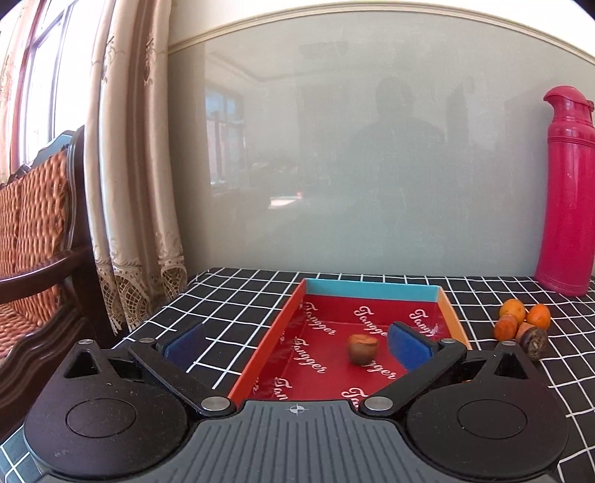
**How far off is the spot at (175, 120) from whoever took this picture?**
540 mm

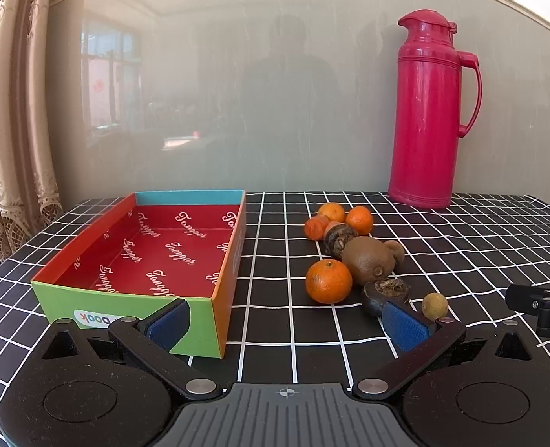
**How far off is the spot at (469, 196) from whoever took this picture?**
557 mm

